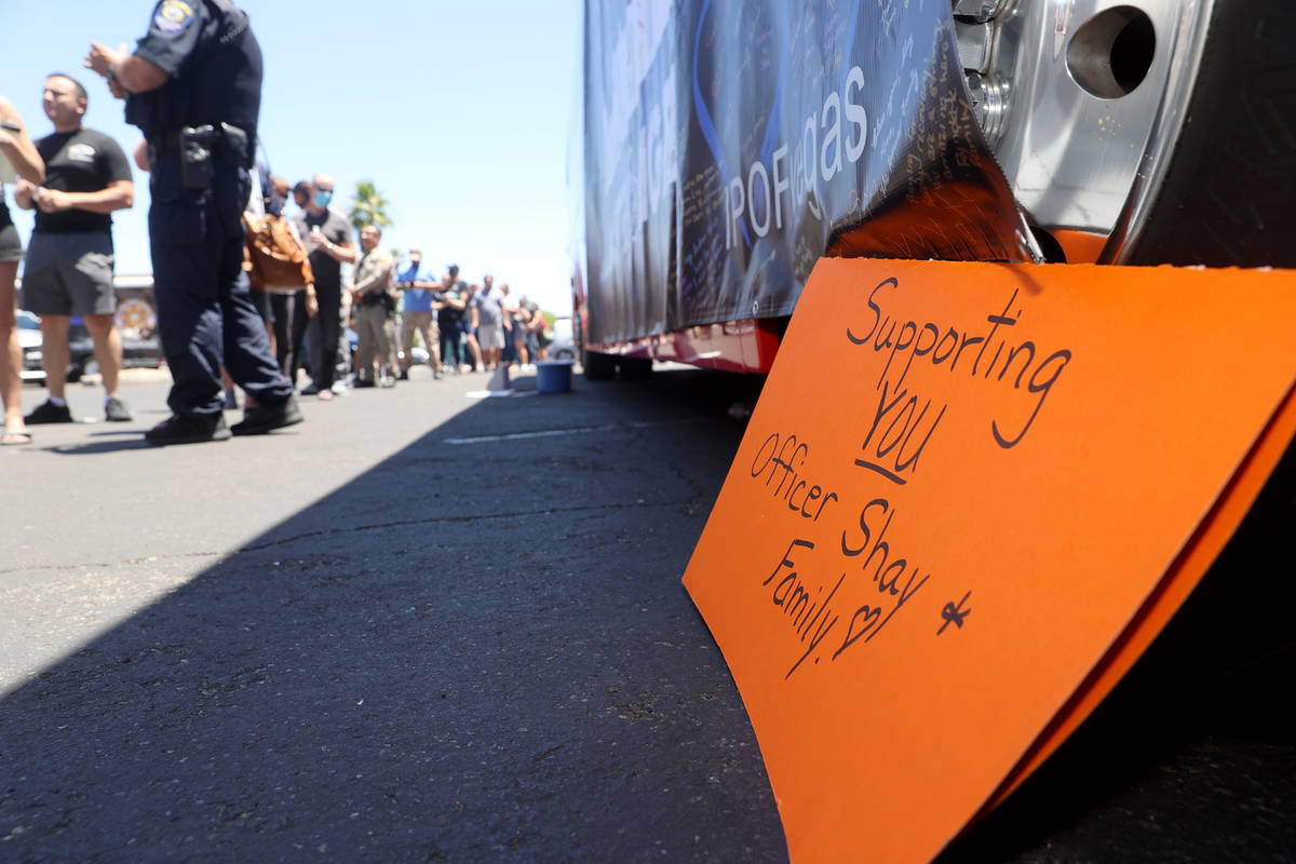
[request] Say the depth of the duty belt at column 208, row 136.
[A] 2.10 m
[B] 4.23 m
[C] 1.04 m
[reply] B
